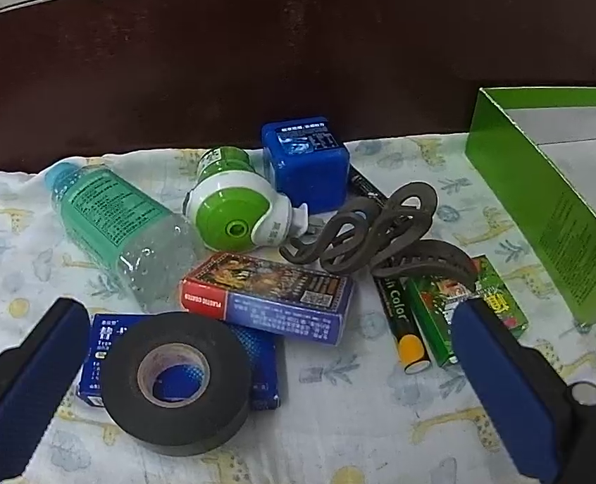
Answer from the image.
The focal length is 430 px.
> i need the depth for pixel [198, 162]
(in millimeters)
It's roughly 340 millimeters from the lens.
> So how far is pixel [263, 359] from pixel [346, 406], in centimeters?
5.3 centimeters
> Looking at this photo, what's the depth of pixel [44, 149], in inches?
Somewhere near 12.3 inches.
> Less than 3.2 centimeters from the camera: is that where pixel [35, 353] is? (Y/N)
N
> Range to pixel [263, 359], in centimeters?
I'd estimate 22.5 centimeters.
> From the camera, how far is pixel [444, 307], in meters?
Estimated at 0.247 meters.
